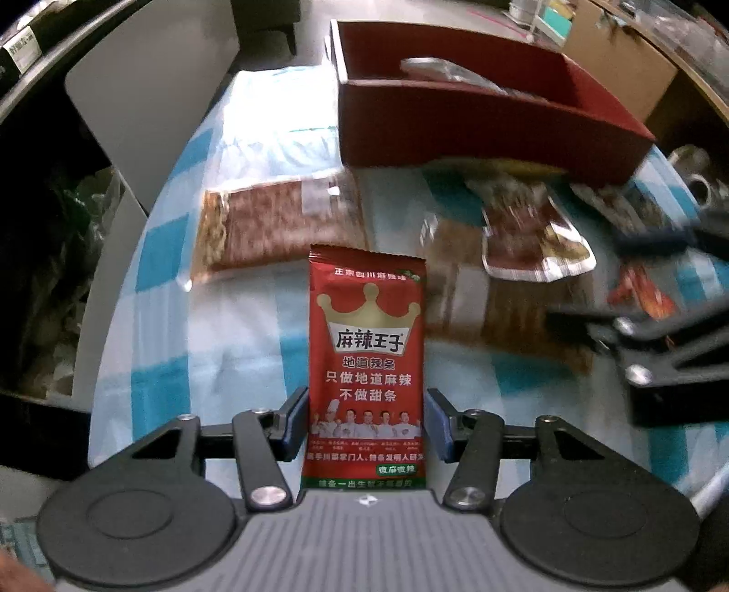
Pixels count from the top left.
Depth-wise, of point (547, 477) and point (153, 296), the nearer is point (547, 477).
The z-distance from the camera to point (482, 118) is 186 millimetres.
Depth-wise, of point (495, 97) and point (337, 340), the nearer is point (337, 340).
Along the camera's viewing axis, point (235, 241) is 188 millimetres out.
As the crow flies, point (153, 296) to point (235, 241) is 72 millimetres.
